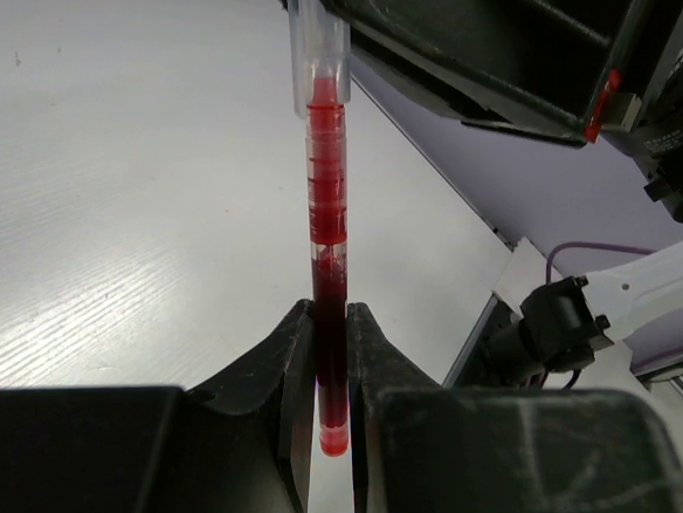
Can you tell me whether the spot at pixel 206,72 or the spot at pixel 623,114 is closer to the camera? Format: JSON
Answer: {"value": "spot at pixel 623,114"}
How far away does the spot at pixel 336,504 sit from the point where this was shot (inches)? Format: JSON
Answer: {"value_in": 14.4}
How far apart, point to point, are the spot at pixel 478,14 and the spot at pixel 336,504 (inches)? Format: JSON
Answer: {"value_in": 14.4}
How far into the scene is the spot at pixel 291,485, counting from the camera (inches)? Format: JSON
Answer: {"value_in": 2.9}
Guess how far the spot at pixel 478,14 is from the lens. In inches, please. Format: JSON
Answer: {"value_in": 4.3}
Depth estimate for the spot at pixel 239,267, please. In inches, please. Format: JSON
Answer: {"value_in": 17.1}
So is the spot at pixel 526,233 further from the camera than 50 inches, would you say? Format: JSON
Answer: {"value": false}
